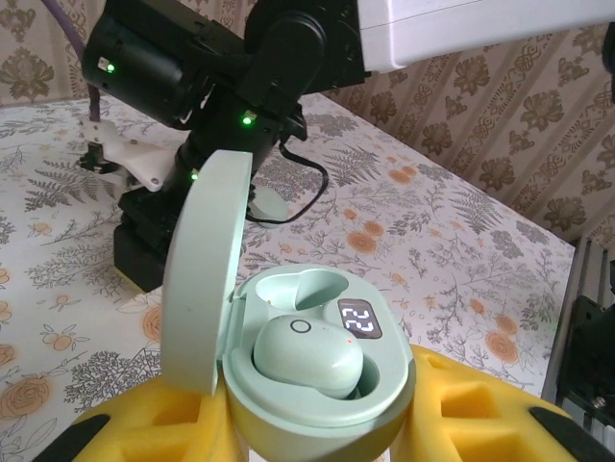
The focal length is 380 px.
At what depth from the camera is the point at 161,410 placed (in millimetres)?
66

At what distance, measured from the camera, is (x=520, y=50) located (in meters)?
0.641

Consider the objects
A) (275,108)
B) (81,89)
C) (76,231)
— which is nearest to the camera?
(275,108)

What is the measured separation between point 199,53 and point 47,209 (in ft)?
0.899

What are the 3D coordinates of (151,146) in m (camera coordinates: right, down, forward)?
(-0.131, -0.069, 0.306)

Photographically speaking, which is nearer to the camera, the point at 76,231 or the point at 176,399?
the point at 176,399

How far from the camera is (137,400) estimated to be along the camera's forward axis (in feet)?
0.218

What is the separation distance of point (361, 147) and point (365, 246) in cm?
27.7

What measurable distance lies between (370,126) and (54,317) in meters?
0.655

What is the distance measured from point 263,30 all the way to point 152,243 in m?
0.163

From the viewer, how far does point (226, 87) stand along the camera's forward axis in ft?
0.775

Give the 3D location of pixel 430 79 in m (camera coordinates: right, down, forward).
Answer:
(0.241, -0.307, 0.752)

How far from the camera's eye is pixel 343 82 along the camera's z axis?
0.220 m

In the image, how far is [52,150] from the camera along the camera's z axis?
449mm

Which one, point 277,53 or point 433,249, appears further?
point 433,249

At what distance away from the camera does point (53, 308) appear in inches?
12.11

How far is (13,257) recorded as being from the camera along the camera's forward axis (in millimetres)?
331

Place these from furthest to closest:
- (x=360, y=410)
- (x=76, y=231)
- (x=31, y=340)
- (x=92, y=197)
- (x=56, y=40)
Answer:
(x=56, y=40) → (x=92, y=197) → (x=76, y=231) → (x=31, y=340) → (x=360, y=410)

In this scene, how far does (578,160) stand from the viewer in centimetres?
65.0

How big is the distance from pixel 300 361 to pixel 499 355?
0.420 meters

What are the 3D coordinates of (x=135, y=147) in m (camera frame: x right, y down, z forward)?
(-0.141, -0.067, 0.300)

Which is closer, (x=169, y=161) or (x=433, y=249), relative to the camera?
(x=169, y=161)

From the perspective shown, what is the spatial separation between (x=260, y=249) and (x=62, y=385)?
8.68 inches
